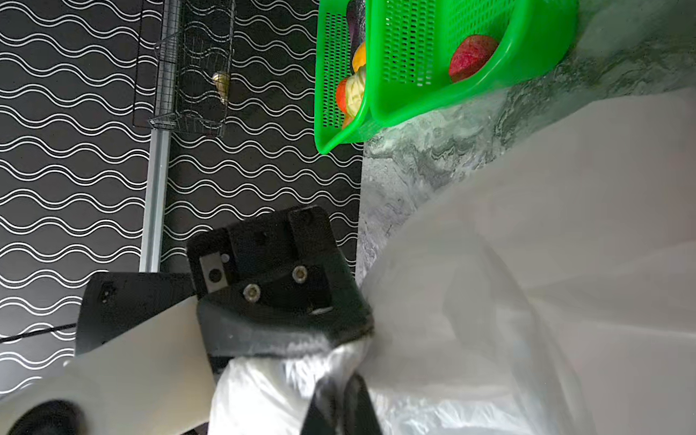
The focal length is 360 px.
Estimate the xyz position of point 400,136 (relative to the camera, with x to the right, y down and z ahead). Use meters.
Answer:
(0.087, -0.130, 0.598)

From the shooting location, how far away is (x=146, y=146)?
64.4 cm

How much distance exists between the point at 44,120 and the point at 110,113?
9.8 centimetres

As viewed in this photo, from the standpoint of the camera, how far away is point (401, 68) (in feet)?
1.59

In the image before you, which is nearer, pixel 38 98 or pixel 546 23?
pixel 546 23

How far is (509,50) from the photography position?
0.863ft

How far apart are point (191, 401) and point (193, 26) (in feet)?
2.29

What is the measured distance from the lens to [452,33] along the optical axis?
467 millimetres

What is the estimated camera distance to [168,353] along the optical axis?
15.8 centimetres

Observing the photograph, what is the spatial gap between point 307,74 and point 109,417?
2.353ft

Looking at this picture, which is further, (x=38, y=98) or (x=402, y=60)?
(x=38, y=98)

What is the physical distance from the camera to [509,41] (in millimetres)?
260

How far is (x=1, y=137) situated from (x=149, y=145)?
8.48 inches

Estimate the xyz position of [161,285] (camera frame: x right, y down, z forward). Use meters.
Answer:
(-0.117, 0.039, 0.226)

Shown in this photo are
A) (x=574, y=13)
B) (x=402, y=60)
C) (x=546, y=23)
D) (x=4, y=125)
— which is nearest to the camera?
(x=546, y=23)

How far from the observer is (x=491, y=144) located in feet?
1.33

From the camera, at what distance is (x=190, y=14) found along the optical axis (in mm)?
662

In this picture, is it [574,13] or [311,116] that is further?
[311,116]

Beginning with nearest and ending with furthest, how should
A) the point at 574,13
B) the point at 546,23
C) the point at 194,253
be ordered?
the point at 194,253
the point at 546,23
the point at 574,13

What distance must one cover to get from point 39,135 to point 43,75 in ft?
0.31

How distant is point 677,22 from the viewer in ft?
0.81

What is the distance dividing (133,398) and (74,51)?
689 mm

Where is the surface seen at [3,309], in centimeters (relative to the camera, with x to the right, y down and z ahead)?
(-55.4, 13.7, 57.7)
